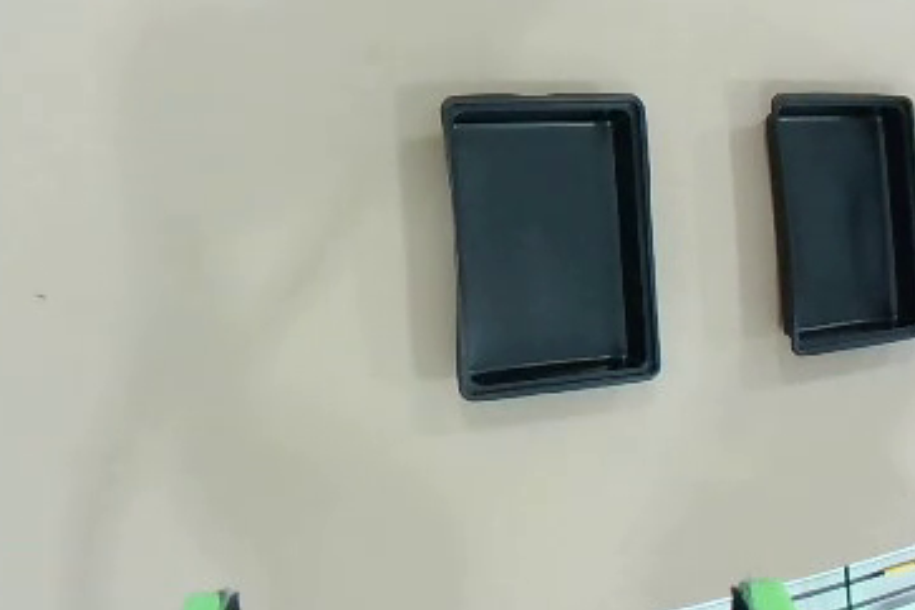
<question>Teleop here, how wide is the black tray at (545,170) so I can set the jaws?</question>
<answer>12.8 cm</answer>
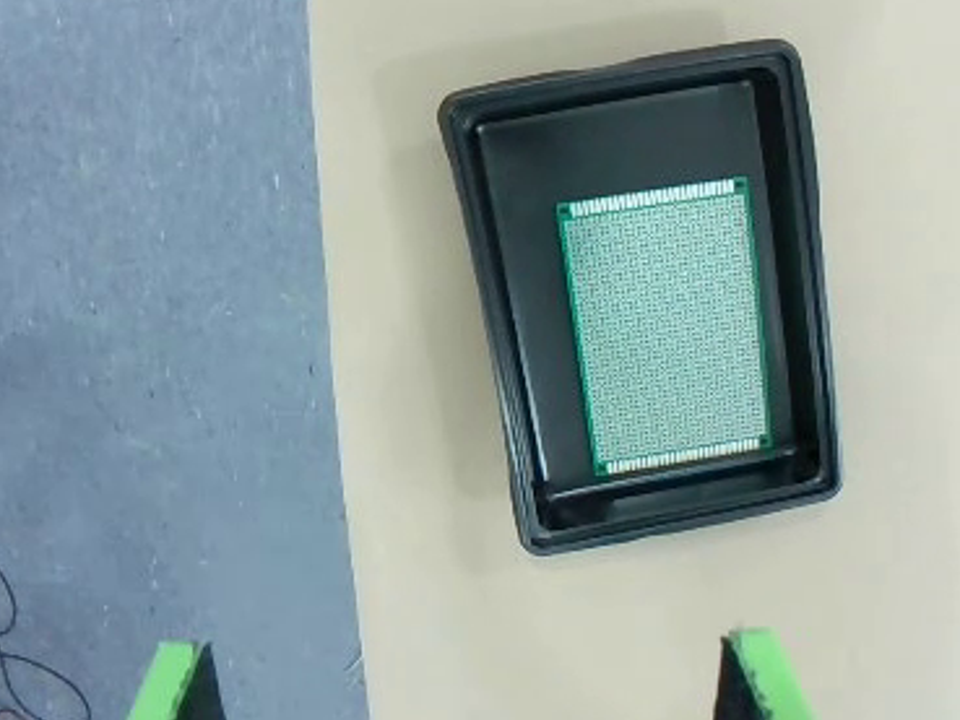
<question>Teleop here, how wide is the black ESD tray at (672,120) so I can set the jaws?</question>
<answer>13.4 cm</answer>
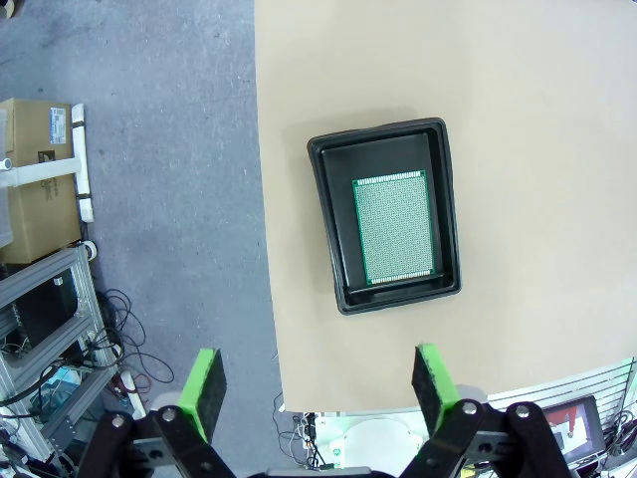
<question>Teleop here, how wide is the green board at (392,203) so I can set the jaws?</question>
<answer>8.0 cm</answer>
